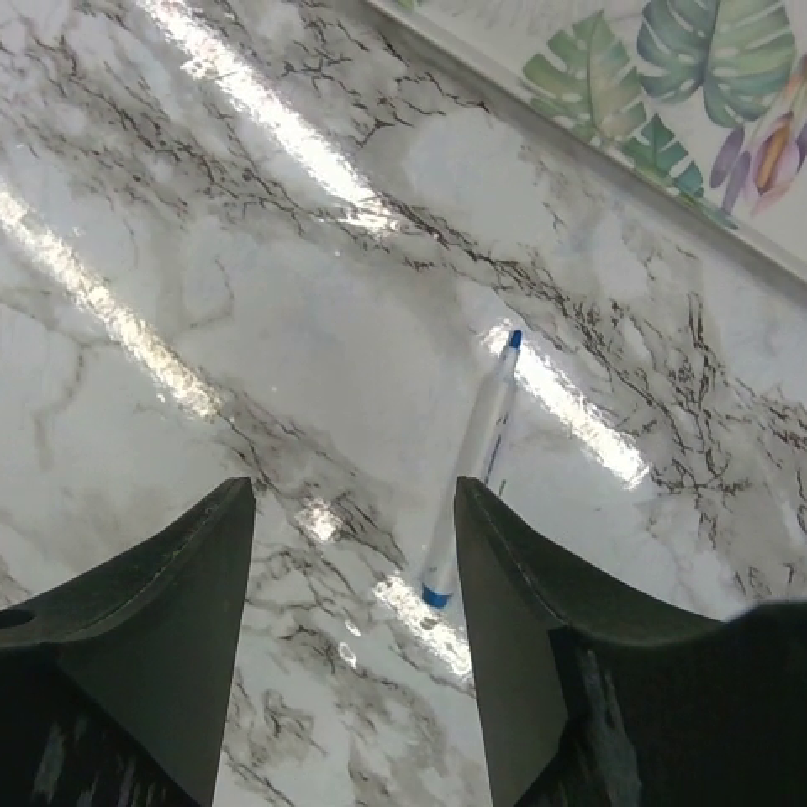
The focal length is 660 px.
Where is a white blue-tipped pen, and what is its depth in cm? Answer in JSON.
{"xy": [493, 407], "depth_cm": 25.9}
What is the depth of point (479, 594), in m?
0.113
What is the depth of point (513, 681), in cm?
8.6
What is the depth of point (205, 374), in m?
0.267
